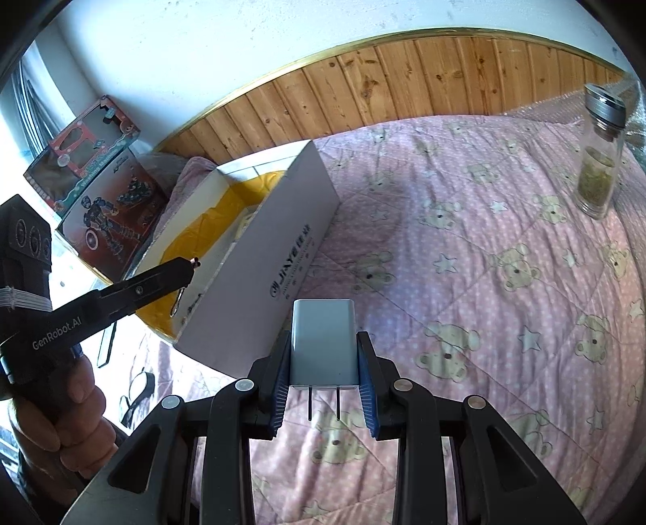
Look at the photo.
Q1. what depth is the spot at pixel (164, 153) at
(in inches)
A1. Estimated at 29.5in.

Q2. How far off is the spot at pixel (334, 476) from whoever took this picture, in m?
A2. That's 0.170m.

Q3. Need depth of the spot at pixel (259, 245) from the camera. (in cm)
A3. About 24.2cm.

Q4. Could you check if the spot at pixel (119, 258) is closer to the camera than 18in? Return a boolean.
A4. false

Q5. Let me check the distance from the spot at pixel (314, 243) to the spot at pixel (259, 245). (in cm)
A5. Roughly 11.1cm.

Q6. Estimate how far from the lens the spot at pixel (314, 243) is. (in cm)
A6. Approximately 33.8cm.

